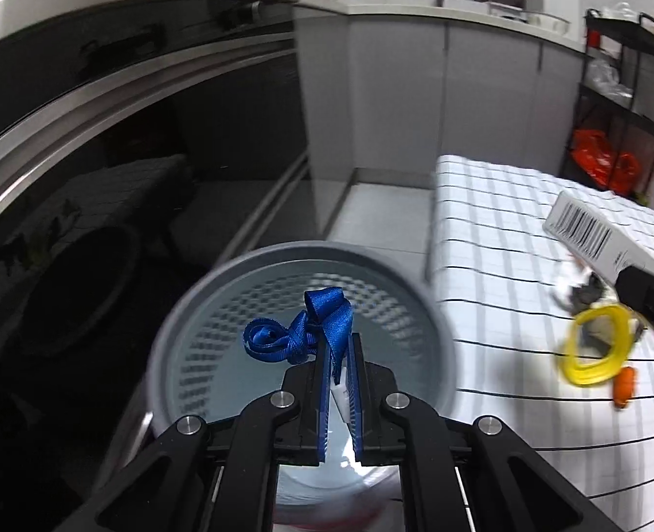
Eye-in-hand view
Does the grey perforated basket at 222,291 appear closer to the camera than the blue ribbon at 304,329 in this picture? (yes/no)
No
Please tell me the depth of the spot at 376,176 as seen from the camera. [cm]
Approx. 125.9 cm
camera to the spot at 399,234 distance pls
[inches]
Approx. 41.2 in
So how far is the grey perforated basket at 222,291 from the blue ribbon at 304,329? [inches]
Approx. 8.3 in
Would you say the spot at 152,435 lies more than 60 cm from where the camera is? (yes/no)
No
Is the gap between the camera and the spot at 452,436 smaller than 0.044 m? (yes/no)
No
